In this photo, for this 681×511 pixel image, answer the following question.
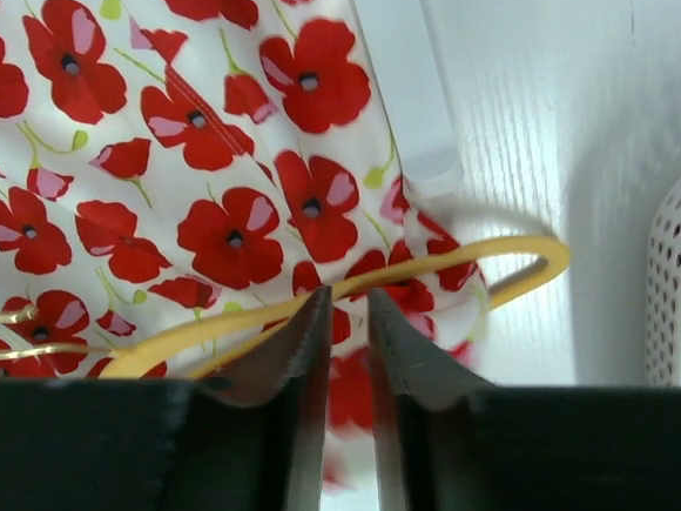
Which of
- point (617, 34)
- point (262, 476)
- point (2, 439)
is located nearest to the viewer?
point (2, 439)

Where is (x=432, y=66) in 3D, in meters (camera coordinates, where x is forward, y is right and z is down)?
(0.241, 0.047, -0.098)

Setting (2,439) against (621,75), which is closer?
(2,439)

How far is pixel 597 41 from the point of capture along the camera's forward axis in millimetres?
240

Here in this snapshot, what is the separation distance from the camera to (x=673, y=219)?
0.678ft

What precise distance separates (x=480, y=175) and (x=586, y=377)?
0.481 ft

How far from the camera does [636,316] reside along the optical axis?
0.270m

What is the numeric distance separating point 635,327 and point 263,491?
0.277 metres

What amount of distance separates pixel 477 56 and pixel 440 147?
52 millimetres

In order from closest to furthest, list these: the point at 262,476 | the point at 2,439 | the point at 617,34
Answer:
the point at 2,439
the point at 262,476
the point at 617,34

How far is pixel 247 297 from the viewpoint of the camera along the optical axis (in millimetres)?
239

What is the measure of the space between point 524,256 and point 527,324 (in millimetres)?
47

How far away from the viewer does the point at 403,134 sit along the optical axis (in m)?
0.247

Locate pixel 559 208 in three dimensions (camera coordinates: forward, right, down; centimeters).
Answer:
(26.4, 12.4, -2.7)

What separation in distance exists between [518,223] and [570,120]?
61 mm

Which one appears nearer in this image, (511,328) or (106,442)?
(106,442)

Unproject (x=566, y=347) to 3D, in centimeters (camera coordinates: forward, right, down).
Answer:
(28.5, 13.9, 5.7)

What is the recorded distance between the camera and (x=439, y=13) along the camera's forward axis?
242 mm

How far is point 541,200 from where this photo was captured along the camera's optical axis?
0.264m

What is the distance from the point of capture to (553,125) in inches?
9.96

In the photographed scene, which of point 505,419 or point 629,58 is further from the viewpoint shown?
point 629,58

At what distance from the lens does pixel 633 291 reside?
26.7cm

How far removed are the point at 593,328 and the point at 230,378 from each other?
10.17 inches
